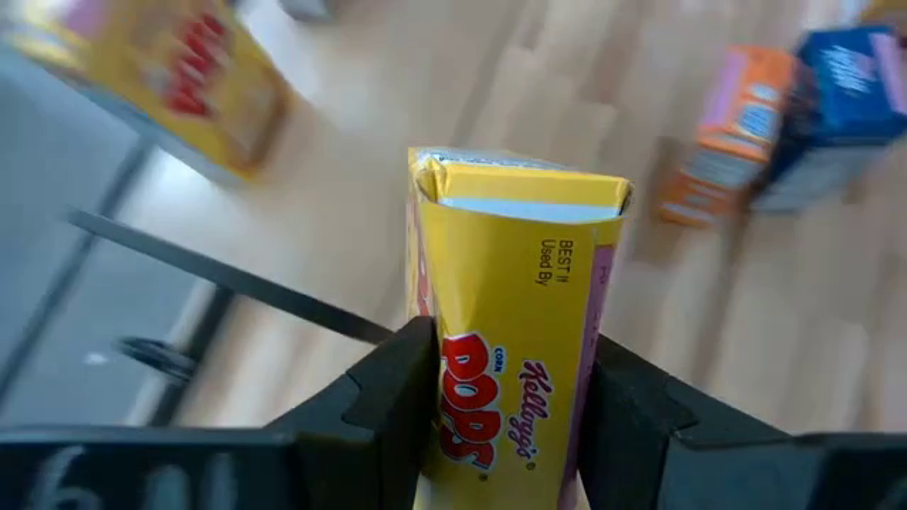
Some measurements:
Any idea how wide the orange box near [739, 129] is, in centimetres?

4.2 cm

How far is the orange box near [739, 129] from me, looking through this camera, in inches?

10.3 in

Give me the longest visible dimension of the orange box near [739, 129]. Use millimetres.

131 mm

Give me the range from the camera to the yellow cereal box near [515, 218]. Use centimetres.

7.0 cm

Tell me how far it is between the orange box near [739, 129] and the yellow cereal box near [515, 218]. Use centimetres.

25.5 cm

